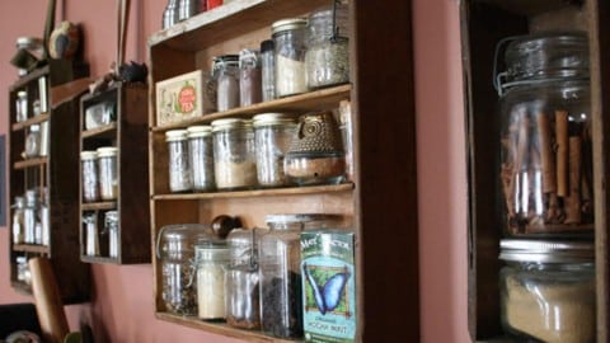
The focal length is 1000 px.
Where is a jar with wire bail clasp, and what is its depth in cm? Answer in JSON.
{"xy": [545, 136], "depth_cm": 102.3}
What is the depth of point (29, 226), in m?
2.047
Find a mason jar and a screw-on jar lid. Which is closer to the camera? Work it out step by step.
Mason jar: pixel (179, 266), depth ≈ 151.5 cm
Screw-on jar lid: pixel (547, 250), depth ≈ 103.4 cm
Comparison: 103.4 < 151.5
Closer to the camera: screw-on jar lid
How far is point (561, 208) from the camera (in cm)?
101.0
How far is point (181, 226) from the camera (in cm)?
153.1
